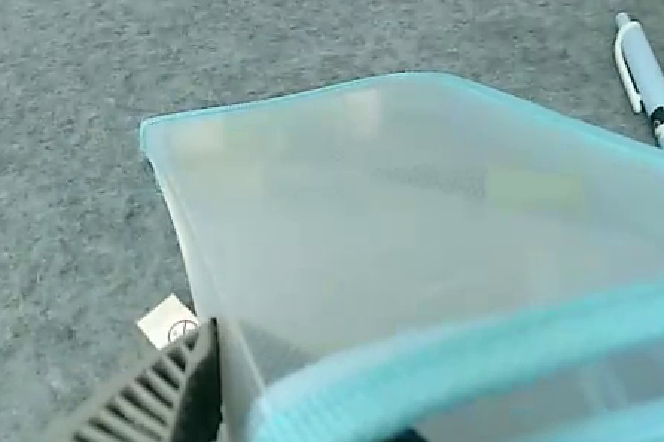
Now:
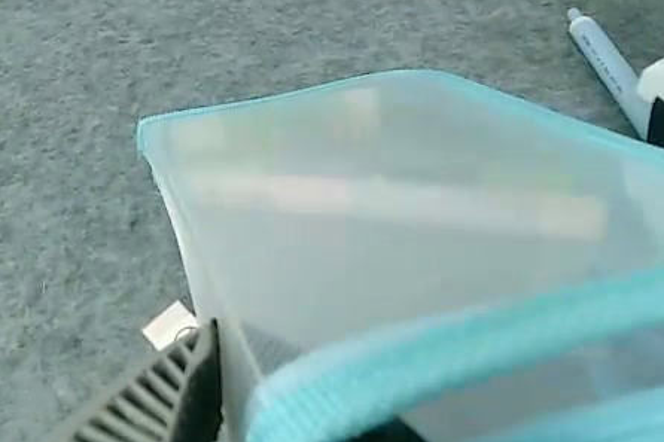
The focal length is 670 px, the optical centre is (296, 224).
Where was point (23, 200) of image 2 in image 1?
[18, 190]
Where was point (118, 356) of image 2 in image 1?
[112, 348]
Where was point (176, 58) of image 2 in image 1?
[173, 51]
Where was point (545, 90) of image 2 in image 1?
[540, 90]
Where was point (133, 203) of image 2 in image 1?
[129, 195]
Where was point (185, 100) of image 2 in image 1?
[182, 93]
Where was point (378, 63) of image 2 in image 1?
[375, 59]
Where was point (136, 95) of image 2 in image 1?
[133, 88]
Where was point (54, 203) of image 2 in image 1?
[49, 194]
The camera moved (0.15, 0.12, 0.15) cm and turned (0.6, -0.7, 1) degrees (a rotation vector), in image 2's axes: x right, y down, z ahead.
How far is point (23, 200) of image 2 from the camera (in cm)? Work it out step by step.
Match in image 1: (18, 190)
Lens distortion: small
With the camera's turn undone = (18, 190) rotated by (-0.6, 0.7, -1) degrees = (27, 202)
Shift in x = 27 - 23 = 4 px, too small to triangulate
Estimated depth ≈ 29.1 cm
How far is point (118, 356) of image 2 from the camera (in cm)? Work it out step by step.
Match in image 1: (112, 348)
Lens distortion: small
With the camera's turn undone = (112, 348) rotated by (-0.6, 0.7, -1) degrees = (123, 358)
Shift in x = 123 - 118 = 5 px, too small to triangulate
Estimated depth ≈ 23.8 cm
